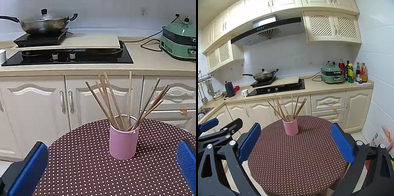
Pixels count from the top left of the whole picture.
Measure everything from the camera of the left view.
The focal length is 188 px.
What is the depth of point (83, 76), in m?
0.919
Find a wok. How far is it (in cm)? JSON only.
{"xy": [43, 24], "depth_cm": 96.5}
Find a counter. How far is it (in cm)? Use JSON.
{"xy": [157, 64], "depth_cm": 97.4}
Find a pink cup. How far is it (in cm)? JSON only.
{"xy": [123, 141], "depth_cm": 47.9}
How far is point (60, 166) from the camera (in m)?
0.482
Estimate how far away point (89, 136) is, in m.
0.599
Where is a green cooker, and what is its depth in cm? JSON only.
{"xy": [184, 43], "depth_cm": 100.8}
